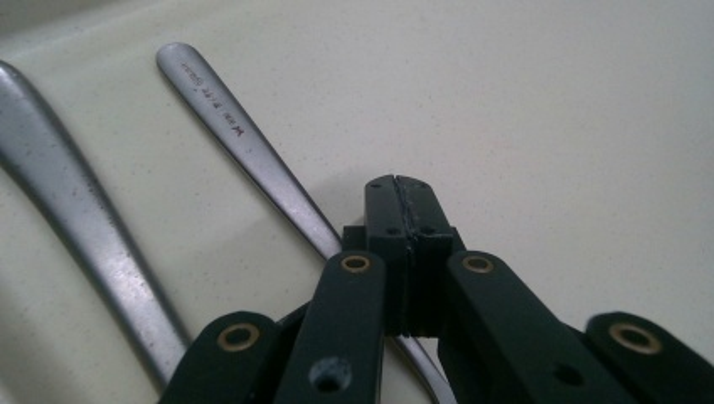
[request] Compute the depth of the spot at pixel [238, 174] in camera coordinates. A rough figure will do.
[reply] Around 0.11 m.
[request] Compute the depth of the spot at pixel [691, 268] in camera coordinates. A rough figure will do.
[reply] Around 0.14 m.
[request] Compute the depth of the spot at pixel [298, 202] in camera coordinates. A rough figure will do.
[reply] Around 0.11 m.
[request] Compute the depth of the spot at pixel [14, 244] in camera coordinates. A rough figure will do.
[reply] Around 0.08 m.
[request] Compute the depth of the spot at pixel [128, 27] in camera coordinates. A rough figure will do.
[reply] Around 0.11 m.
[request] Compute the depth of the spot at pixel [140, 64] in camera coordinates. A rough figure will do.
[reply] Around 0.11 m.
